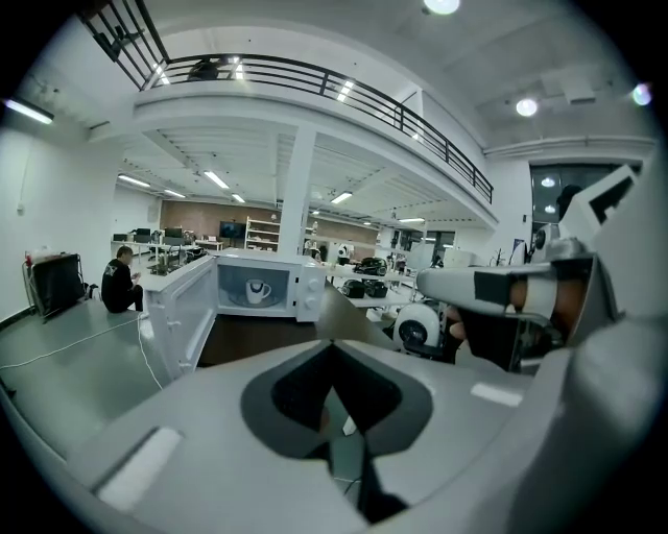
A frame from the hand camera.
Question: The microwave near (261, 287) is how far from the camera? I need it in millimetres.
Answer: approximately 596 millimetres

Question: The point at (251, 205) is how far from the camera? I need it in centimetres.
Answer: approximately 503.3 centimetres

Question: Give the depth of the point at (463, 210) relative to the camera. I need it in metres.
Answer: approximately 2.713 metres

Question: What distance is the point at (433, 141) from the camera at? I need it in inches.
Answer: approximately 84.2 inches

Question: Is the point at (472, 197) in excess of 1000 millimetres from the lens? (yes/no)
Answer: yes

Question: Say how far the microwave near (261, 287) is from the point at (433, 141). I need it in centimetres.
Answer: approximately 356.4 centimetres

